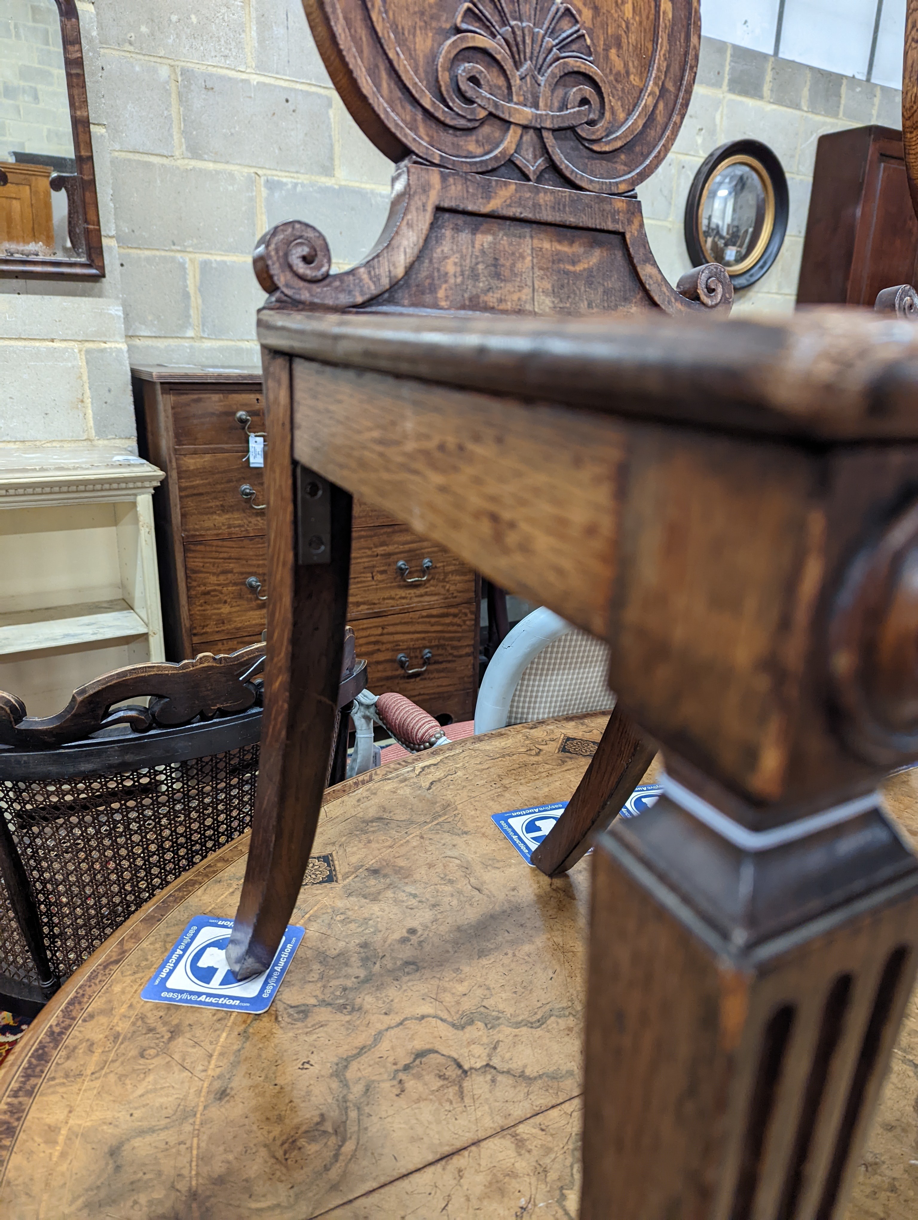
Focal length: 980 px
1. How far away from the viewer does the mirror glass at (735, 216) sit?
About 91.4 inches from the camera.
2. Checking: how far is the chair leg at (290, 680) from my camera right now?
I'd say 26.9 inches.
3. How far is the spot at pixel (822, 32) from me, looking through this camera?
I'd say 93.0 inches.
4. Compute the depth of the spot at pixel (547, 424) in camera coordinates.
The spot at pixel (547, 424) sits about 17.5 inches away.
5. Please determine whether the spot at pixel (198, 747) is closer to the camera than the spot at pixel (574, 481).
no
6. Based on this photo, what's the distance between the mirror glass at (735, 216) and the chair leg at (290, 680)?
Best guess: 81.1 inches.
